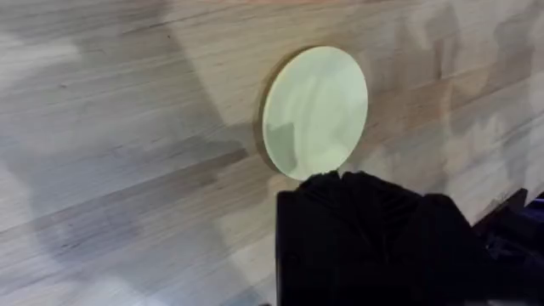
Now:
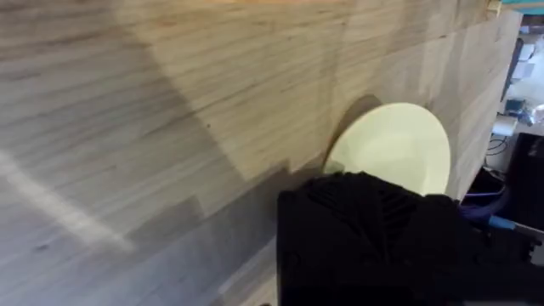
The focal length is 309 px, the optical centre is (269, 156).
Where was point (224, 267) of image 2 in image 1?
[190, 147]
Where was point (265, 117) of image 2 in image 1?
[219, 39]
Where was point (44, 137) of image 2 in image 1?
[62, 24]
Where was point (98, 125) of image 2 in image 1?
[91, 22]
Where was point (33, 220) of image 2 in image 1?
[57, 69]
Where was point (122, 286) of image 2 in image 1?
[111, 130]
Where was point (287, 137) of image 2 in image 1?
[243, 59]
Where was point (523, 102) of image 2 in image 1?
out of view
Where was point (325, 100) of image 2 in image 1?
[283, 35]
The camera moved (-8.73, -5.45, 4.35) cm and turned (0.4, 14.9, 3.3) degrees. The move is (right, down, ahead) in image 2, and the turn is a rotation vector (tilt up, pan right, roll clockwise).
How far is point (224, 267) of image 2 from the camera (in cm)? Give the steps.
Match in image 1: (190, 147)
Lens distortion: small
With the camera's turn undone = (190, 147) rotated by (-0.4, -14.9, -3.3) degrees = (96, 156)
Disparity in x = 96 - 224 = -128 px
Pixels from centre = 96 - 269 = -173 px
Depth = (focal length × move right - pixels from centre × move ahead) / disparity = (309 × (-8.73) - (-173) × 4.35) / (-128) = (-2697.57 - (-752.55)) / (-128) = -1945.02 / (-128) = 15.2 cm
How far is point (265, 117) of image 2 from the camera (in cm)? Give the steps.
Match in image 1: (219, 39)
Lens distortion: small
With the camera's turn undone = (219, 39) rotated by (-0.4, -14.9, -3.3) degrees = (124, 37)
Disparity in x = 124 - 265 = -141 px
Pixels from centre = 124 - 269 = -145 px
Depth = (focal length × move right - pixels from centre × move ahead) / disparity = (309 × (-8.73) - (-145) × 4.35) / (-141) = (-2697.57 - (-630.75)) / (-141) = -2066.82 / (-141) = 14.7 cm
